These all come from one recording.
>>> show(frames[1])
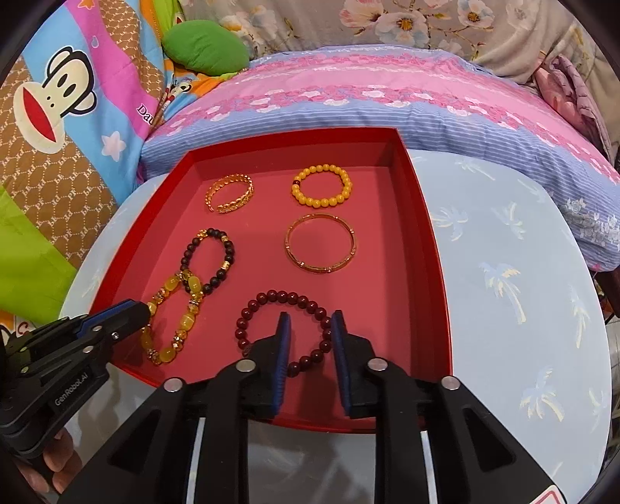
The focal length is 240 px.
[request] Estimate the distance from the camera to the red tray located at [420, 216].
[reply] Depth: 14.0 centimeters.
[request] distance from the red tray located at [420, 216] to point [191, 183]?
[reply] Straight line: 25.3 centimeters.
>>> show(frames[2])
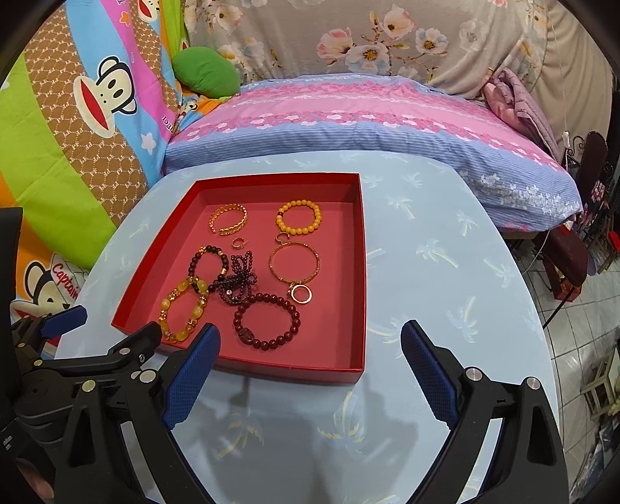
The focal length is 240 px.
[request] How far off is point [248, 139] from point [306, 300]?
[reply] approx 42.7 centimeters
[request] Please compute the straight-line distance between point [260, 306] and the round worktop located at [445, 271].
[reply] 20.6 centimeters
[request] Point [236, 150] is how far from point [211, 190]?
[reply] Roughly 23.0 centimeters.
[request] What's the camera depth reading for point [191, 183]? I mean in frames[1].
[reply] Roughly 25.6 centimeters.
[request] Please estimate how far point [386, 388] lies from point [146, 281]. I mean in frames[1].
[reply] Around 22.6 centimeters, point to point.
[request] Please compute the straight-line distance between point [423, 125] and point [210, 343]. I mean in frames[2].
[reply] 63.0 centimeters
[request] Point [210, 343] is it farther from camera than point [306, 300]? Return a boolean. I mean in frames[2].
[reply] False
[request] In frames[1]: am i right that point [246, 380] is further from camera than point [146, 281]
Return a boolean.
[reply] False
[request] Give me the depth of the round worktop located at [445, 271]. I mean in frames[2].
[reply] The depth is 24.4 centimeters.
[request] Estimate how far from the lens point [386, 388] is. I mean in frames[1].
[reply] Point [386, 388] sits about 6.4 centimeters away.
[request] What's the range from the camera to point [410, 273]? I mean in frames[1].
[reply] 15.8 centimeters from the camera.
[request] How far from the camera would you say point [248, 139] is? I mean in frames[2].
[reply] It's 48.6 centimeters away.
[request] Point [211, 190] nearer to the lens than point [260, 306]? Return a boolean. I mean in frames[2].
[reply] False
